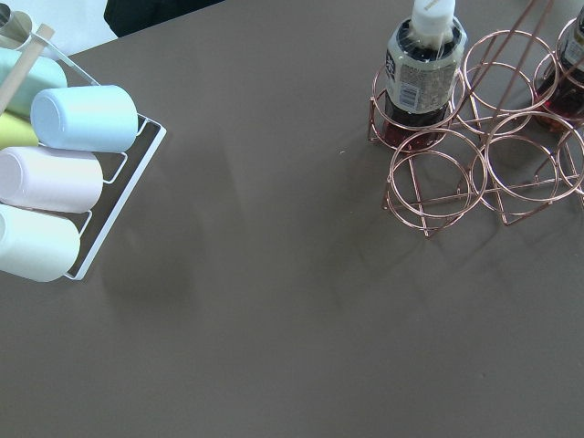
- Guess how far point (44, 125) is from the lens.
- About 41.9 centimetres
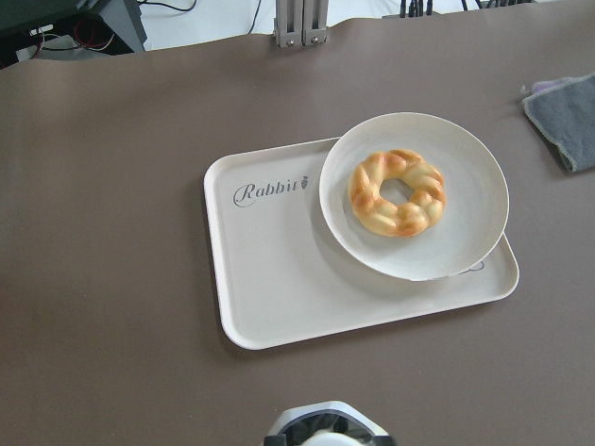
- Guess how far point (503, 82) is from the lens.
- About 56.7 centimetres
